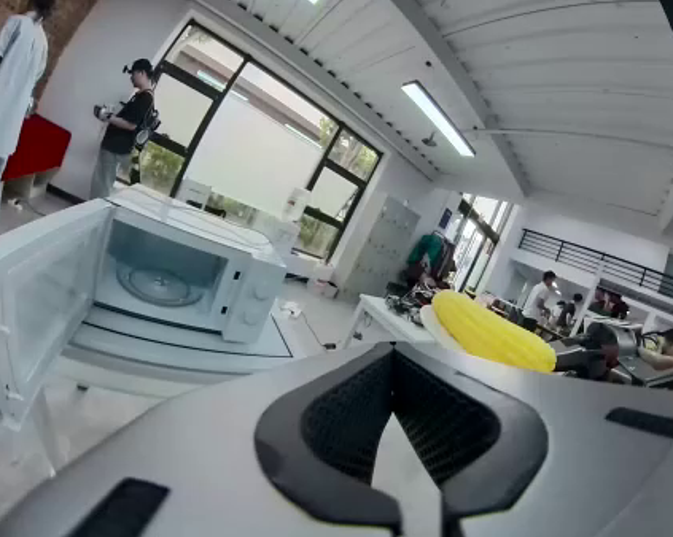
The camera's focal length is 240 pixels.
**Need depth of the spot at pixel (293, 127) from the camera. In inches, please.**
Roughly 125.7 in.

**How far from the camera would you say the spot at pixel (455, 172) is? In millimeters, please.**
Roughly 3781 mm.

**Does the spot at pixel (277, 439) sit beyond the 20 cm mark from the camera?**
No.

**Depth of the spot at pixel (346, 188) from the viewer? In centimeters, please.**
Roughly 400.9 cm.

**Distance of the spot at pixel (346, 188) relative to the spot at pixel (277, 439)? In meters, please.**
Roughly 4.174 m.

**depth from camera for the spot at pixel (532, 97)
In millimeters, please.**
Roughly 1303 mm.

